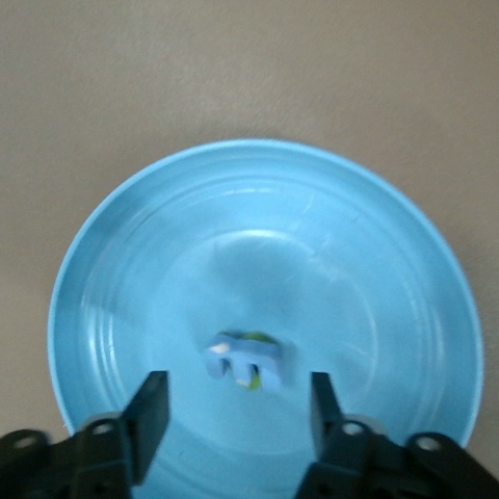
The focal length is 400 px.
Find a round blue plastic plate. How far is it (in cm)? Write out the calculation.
Position in the image: (277, 238)
Edges: (53, 379), (454, 258)
Size in the image = √((454 − 53)² + (379 − 258)²) = 419 px
Actual size ≈ 19.3 cm
Depth = focal length × actual size ÷ size in the image = 400 × 19.3 ÷ 419 = 18.4 cm
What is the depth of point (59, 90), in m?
0.203
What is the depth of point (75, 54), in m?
0.199
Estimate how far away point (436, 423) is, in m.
0.181
